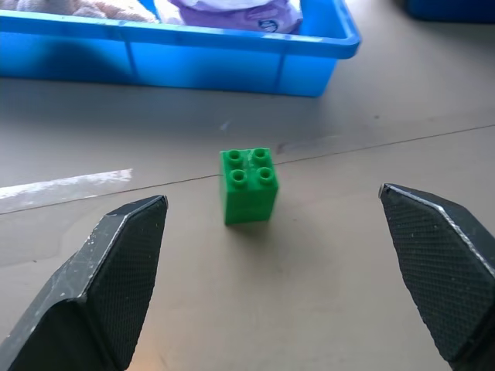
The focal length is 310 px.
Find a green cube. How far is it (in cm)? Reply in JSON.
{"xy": [248, 179], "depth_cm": 18.1}
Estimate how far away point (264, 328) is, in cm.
16.3
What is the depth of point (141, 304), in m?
0.079
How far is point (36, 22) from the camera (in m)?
0.225
